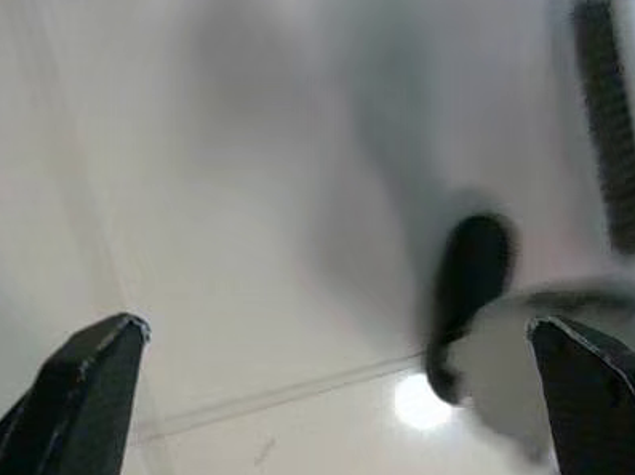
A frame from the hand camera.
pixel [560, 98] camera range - 24.4 inches
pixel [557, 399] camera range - 4.2 inches
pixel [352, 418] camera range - 25.8 inches
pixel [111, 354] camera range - 3.7 inches
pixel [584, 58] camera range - 24.3 inches
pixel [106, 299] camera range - 25.9 inches
